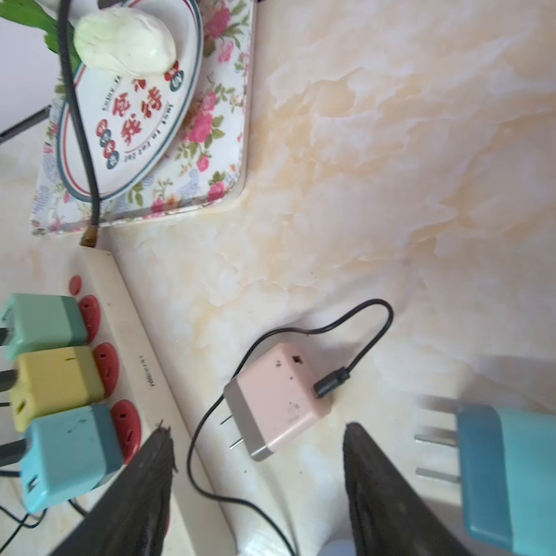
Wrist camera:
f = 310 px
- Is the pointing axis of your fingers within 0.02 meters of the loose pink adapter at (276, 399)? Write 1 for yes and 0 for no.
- 0
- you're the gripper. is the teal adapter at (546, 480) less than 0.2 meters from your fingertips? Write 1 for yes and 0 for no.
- 1
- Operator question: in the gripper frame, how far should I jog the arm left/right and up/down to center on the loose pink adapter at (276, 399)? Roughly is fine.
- 1 centimeter to the right; 4 centimeters down
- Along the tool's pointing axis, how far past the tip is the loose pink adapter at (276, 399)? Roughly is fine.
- 5 centimeters
